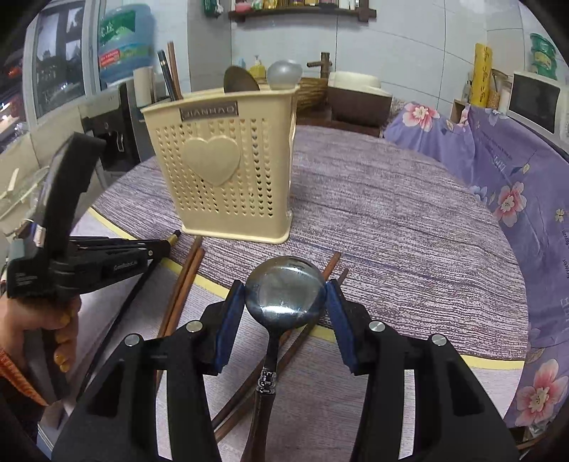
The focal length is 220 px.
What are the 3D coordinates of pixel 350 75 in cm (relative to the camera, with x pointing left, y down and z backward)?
(-21.0, -49.4, -55.5)

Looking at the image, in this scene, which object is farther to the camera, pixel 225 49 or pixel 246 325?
pixel 225 49

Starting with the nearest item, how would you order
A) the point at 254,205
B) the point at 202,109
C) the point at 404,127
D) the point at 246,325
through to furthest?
the point at 202,109, the point at 246,325, the point at 254,205, the point at 404,127

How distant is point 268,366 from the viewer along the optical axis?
9.1cm

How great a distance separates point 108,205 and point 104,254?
0.299 m

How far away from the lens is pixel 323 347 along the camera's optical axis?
0.152 m

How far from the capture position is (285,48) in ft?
2.875

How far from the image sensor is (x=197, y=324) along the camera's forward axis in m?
0.076

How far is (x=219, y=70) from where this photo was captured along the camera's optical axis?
2.981 feet

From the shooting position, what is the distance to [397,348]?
60mm

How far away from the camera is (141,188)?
33.9 cm

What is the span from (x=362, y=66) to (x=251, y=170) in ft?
3.681

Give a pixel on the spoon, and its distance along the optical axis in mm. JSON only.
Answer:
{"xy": [285, 288], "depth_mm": 113}

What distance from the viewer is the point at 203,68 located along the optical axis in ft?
2.576

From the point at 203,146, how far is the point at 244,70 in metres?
0.088

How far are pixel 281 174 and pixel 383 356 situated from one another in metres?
0.159

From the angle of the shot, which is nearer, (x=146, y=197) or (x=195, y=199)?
(x=195, y=199)

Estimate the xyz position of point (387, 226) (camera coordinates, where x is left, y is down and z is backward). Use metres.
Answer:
(-0.130, -0.004, -0.258)
